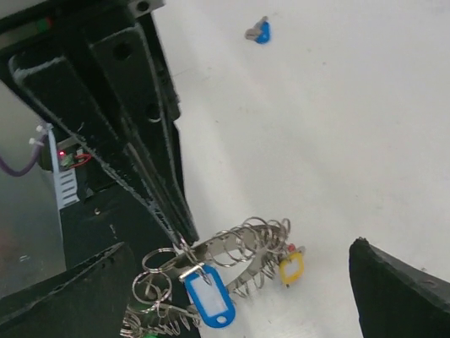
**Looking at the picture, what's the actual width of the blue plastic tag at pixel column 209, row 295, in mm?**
21 millimeters.

